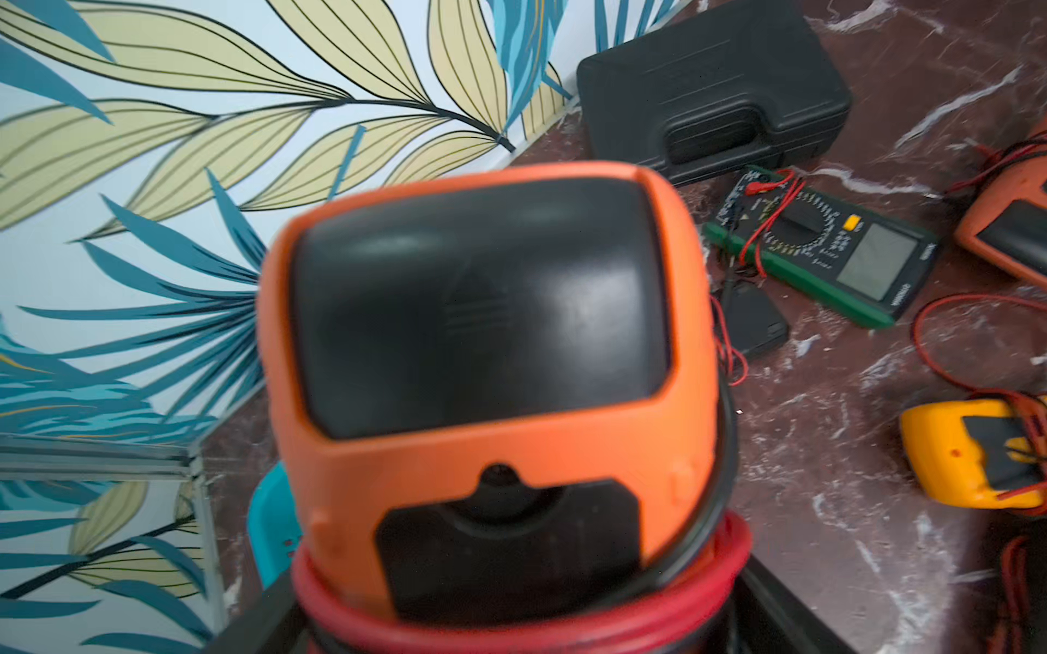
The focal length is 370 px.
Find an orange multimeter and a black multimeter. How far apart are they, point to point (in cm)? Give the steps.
Orange multimeter: at (521, 434), depth ≈ 5.4 cm
Black multimeter: at (848, 255), depth ≈ 31.7 cm
Gap across the image ≈ 29.2 cm
Depth gap = 31.7 − 5.4 = 26.3 cm
Distance = √(gap across the image² + depth gap²) = √(29.2² + 26.3²) = 39.3 cm
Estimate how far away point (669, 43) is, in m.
0.41
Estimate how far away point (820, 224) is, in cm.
32.9
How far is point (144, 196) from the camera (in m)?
0.34
